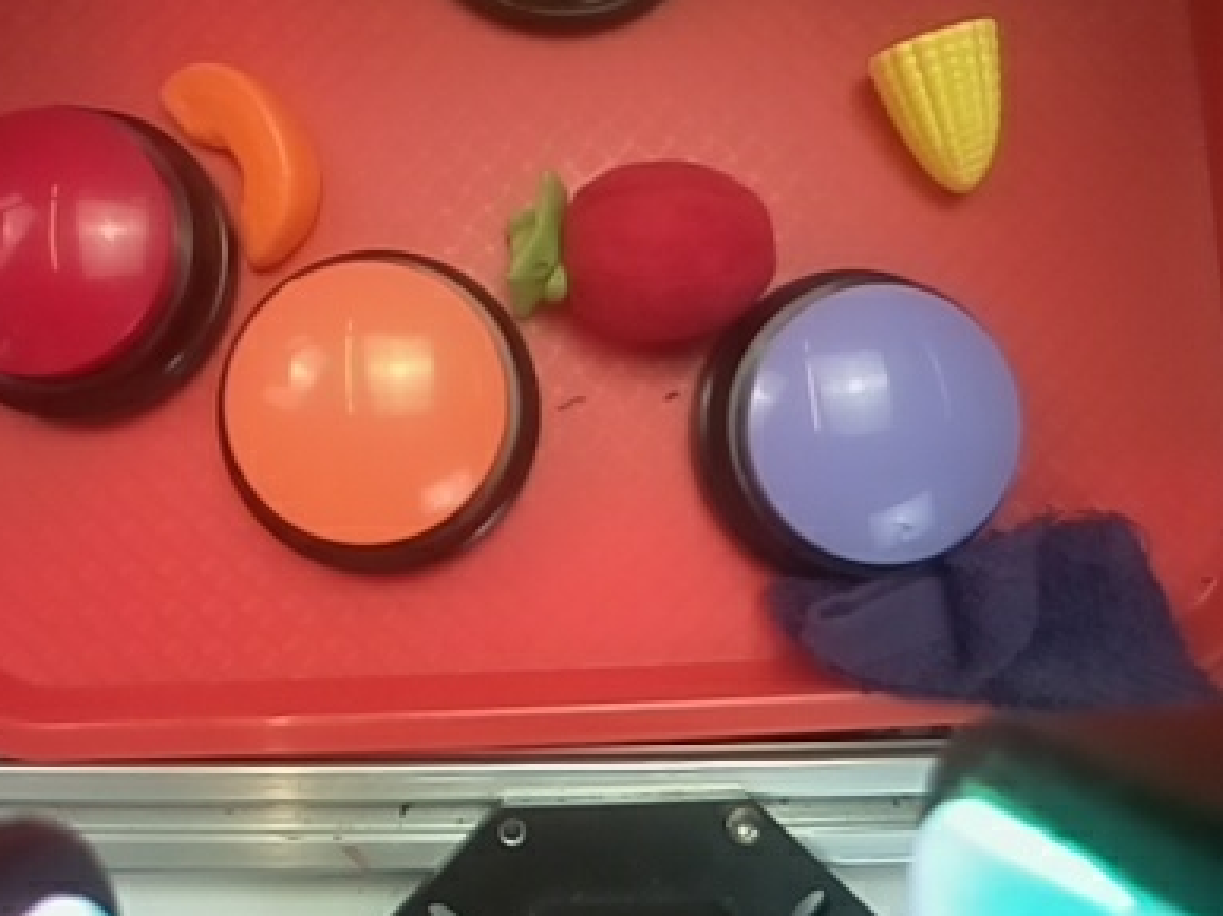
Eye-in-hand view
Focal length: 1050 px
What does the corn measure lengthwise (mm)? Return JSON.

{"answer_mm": 42}

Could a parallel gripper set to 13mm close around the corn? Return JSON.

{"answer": false}

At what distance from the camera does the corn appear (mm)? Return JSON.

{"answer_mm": 277}

